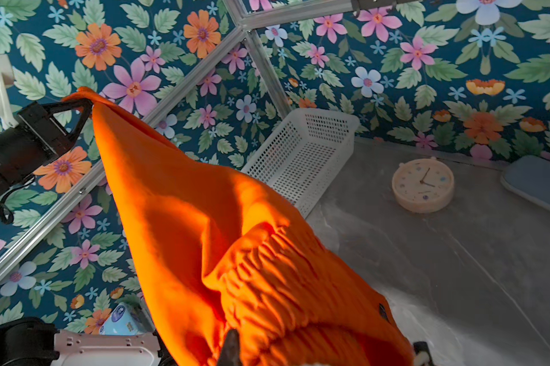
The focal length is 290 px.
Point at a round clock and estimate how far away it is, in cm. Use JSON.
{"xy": [422, 185], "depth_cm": 65.9}
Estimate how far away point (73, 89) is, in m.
0.680
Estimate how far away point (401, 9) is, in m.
0.561
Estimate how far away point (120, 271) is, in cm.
86.1
